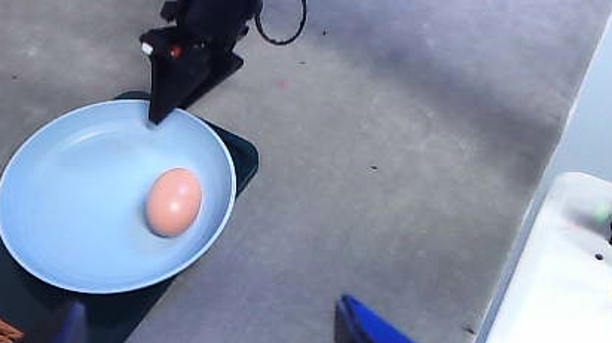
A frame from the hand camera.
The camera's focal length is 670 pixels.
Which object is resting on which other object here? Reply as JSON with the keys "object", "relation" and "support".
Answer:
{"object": "egg", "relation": "on", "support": "light-blue plate"}
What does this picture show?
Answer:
It shows an egg in a light-blue round dish on a grey surface, with a black robotic arm or gripper reaching to the edge of the dish.
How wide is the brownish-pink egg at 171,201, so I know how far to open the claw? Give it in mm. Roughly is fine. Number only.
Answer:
44
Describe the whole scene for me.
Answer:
A brownish-pink egg sits in a round light-blue plate, which rests on something dark on a grey surface. A black robotic arm or gripper with a cable reaches in from the top, its tip at the plate's rim. Part of a white object shows at the right edge, and a blue-and-dark tip pokes in at the bottom.
